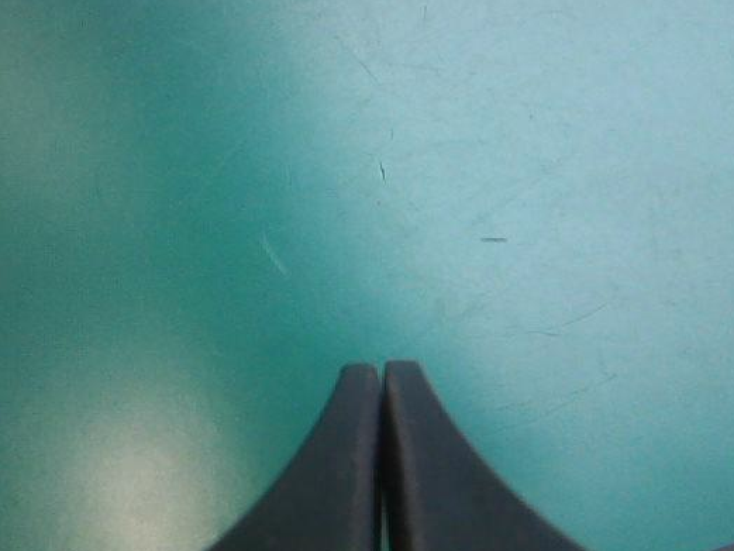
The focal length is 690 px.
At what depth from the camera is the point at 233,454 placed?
26.4 cm

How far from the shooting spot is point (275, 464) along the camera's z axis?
10.35 inches

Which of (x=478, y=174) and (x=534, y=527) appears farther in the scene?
(x=478, y=174)

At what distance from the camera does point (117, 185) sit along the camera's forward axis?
0.282 m

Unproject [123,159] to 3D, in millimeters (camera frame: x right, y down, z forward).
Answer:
(-99, -47, 283)

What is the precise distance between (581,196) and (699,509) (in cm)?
11.8

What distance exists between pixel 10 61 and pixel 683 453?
306 millimetres

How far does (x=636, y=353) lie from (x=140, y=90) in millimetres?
221

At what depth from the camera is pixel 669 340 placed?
25.7 cm

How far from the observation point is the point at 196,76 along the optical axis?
28.5cm

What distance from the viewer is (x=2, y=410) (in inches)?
10.79

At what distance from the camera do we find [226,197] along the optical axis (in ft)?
0.910

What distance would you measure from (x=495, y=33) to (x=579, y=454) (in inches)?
6.52

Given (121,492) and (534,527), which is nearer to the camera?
(534,527)

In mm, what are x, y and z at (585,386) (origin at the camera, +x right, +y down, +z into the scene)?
(80, 40, 257)

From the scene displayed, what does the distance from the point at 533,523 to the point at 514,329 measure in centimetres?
19.3

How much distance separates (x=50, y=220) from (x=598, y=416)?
224 mm

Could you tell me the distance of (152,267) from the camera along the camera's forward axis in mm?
276

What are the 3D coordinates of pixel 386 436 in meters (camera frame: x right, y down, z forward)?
(0.003, 0.022, 0.098)

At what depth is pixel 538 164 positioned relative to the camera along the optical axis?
269 millimetres

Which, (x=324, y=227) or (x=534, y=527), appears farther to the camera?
(x=324, y=227)
